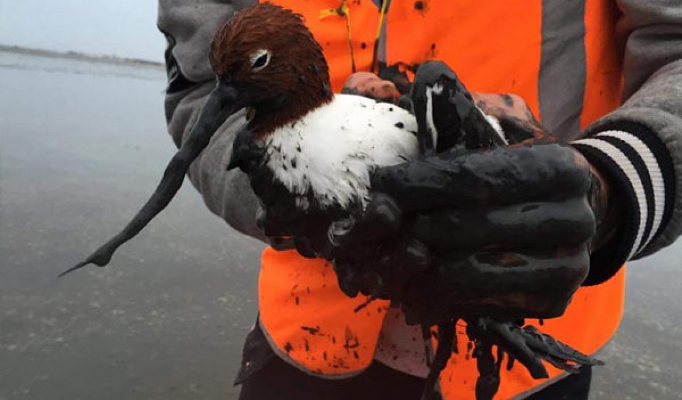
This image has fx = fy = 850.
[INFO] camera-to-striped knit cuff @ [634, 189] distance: 484 mm
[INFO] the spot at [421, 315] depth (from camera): 458 mm
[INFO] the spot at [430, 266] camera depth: 431 mm
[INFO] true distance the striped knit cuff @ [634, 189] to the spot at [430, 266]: 138 mm
